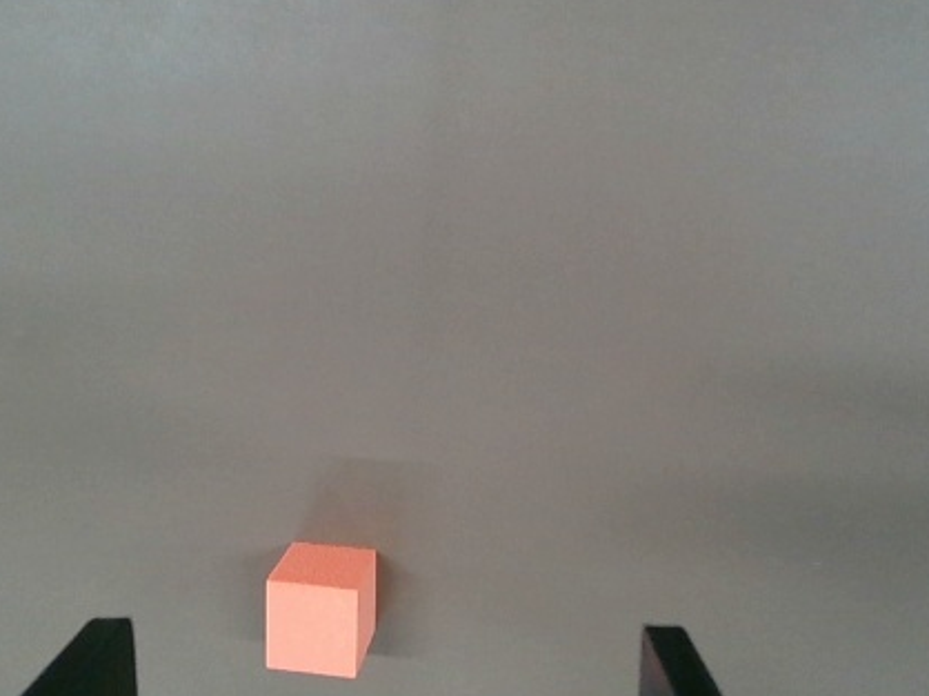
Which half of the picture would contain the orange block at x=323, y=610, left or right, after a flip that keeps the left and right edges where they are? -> left
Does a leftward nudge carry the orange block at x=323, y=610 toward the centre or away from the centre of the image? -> away from the centre
